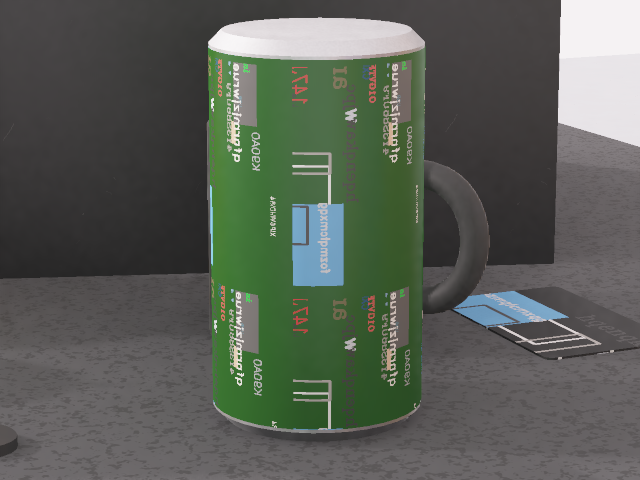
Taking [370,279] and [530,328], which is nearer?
[370,279]

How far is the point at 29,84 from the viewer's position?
76.7 cm

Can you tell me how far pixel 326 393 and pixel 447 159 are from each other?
0.759 ft

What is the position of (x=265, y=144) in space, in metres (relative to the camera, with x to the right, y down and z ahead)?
(-0.016, -0.028, 0.567)

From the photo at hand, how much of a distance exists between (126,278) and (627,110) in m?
4.47

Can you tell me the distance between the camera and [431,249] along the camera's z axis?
80.0 centimetres

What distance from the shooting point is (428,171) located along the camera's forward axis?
661mm

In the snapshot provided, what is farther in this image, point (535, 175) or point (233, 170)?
point (535, 175)

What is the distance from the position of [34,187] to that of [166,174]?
0.05 meters

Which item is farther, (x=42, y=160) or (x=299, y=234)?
(x=42, y=160)

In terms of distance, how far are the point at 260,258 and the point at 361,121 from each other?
0.05 metres

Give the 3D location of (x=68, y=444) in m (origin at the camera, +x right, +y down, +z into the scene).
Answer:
(-0.076, 0.062, 0.586)

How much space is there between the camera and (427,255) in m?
0.80

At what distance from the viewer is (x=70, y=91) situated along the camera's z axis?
0.77 m

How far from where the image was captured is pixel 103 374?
655 mm

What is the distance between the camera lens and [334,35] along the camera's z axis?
1.878 ft

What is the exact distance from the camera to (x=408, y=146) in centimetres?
57.8
